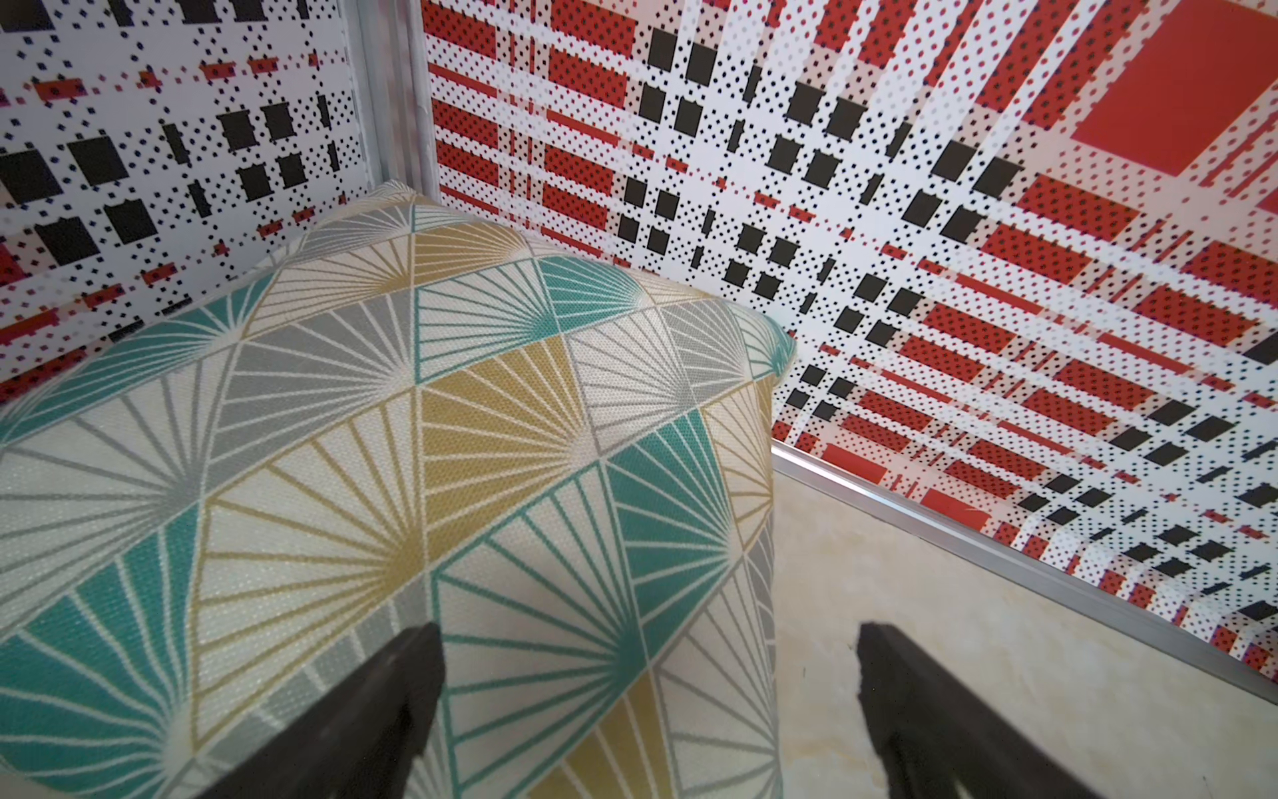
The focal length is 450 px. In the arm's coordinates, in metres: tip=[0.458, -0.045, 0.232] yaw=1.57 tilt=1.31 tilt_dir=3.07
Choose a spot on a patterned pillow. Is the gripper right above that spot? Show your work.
Patterned pillow: at (454, 425)
Where the gripper would land: (589, 738)
Error right in the image ≈ -0.067 m
Error up in the image ≈ 0.091 m
Image right, in the arm's axes = (cos(yaw), sin(yaw)) = (cos(1.57), sin(1.57)) = (0.001, 1.000)
Image up, in the arm's axes = (-sin(yaw), cos(yaw)) = (-1.000, 0.001)
Move = error right × image right + error up × image up = -0.067 × (0.001, 1.000) + 0.091 × (-1.000, 0.001) = (-0.091, -0.067) m
Goal = tip + move = (0.458, -0.045) + (-0.091, -0.067) = (0.367, -0.112) m
Length of the move = √((-0.091)² + (-0.067)²) = 0.113 m
Lined up (within 0.02 m)? 0.113 ≥ 0.02, so no
